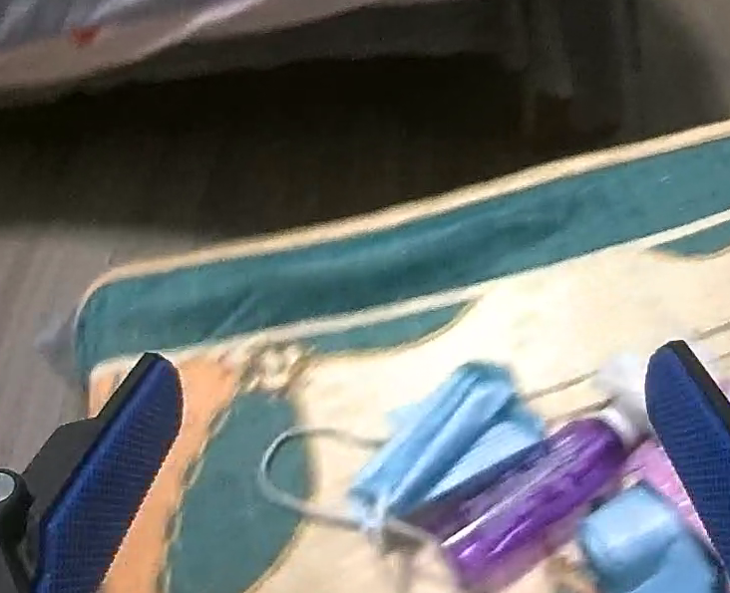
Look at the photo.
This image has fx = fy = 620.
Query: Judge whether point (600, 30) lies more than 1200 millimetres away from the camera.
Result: no
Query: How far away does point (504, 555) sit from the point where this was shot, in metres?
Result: The range from the camera to point (504, 555) is 0.231 metres.
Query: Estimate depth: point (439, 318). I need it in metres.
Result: Relative to the camera, point (439, 318) sits at a depth of 0.314 metres.
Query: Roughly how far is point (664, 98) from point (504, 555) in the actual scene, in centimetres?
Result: The direct distance between point (664, 98) and point (504, 555) works out to 67.0 centimetres.
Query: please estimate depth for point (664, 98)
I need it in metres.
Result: In this image, the depth of point (664, 98) is roughly 0.693 metres.
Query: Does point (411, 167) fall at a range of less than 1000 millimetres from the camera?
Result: yes
